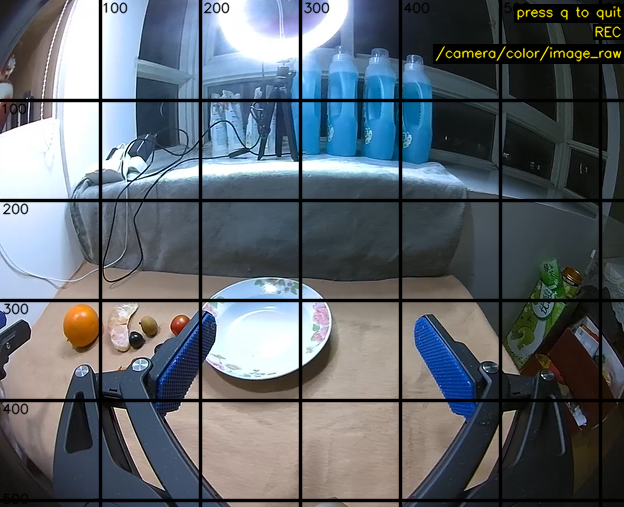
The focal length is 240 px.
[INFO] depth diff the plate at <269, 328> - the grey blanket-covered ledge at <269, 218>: -54 millimeters
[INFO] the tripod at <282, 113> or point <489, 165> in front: the tripod at <282, 113>
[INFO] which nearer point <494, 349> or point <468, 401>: point <468, 401>
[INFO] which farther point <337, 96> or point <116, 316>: point <337, 96>
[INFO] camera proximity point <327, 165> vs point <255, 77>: point <327, 165>
